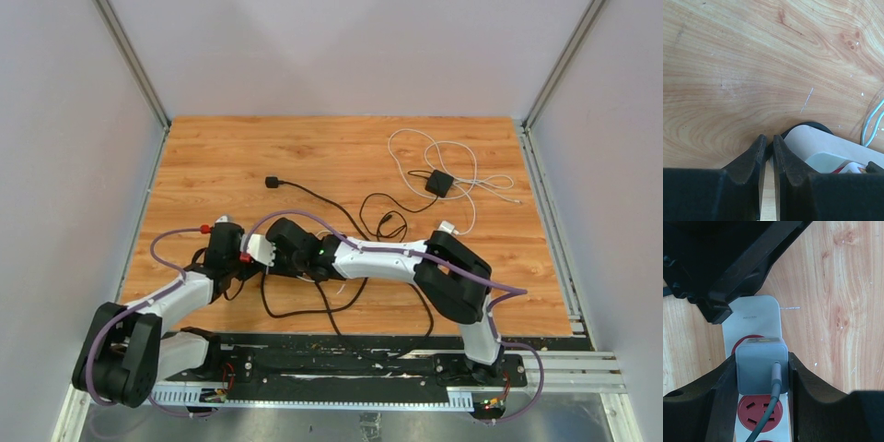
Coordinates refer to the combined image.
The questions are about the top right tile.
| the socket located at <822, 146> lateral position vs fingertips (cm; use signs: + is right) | 4 |
